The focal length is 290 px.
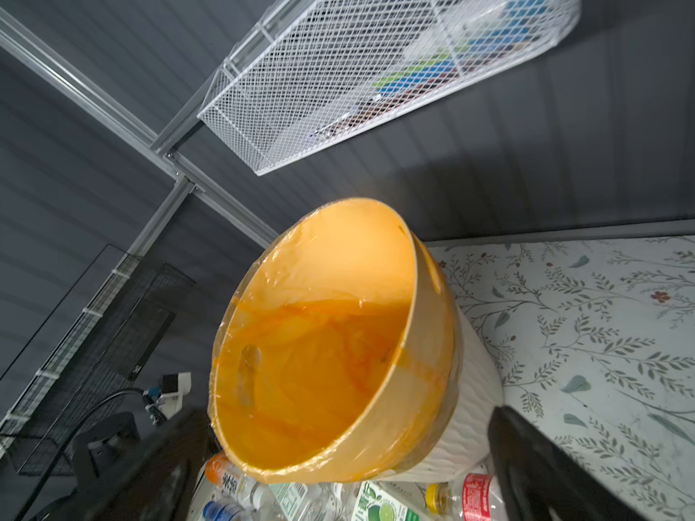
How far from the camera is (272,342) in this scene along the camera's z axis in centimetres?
40.1

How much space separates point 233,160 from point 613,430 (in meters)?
0.772

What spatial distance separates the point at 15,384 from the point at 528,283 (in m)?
0.929

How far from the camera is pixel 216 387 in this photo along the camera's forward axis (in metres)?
0.315

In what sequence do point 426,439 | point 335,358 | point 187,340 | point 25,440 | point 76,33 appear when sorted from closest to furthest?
1. point 426,439
2. point 335,358
3. point 76,33
4. point 25,440
5. point 187,340

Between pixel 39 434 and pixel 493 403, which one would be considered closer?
pixel 493 403

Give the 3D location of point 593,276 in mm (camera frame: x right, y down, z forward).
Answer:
(346, 21, 411)

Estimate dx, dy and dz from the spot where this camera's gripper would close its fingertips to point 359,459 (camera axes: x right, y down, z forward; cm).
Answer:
(1.0, 8.7, 12.0)

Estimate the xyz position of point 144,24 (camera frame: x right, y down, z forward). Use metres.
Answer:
(-0.315, -0.344, 0.447)

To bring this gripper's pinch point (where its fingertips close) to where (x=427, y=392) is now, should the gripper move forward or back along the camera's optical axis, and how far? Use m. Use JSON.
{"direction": "forward", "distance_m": 0.131}

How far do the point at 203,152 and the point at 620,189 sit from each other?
791 millimetres

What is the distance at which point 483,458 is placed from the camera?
380mm

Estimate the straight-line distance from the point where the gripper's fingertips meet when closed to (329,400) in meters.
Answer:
0.366

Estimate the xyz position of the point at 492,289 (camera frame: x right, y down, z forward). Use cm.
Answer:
(24.4, 4.5, 49.2)

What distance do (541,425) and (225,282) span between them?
0.779 m

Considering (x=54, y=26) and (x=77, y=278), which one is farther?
(x=77, y=278)

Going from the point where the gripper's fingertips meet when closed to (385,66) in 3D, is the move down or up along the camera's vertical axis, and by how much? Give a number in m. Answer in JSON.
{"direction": "up", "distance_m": 0.241}

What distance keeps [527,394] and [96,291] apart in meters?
0.830

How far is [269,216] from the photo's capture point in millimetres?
857

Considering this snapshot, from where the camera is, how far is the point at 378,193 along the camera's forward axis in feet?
1.932

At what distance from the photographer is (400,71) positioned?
11.24 inches

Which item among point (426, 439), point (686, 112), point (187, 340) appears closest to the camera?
point (426, 439)

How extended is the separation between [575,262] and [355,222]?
0.341m

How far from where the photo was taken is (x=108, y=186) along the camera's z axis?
66.0 centimetres

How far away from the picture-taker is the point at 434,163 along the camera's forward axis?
0.471 m

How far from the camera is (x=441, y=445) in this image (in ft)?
0.916
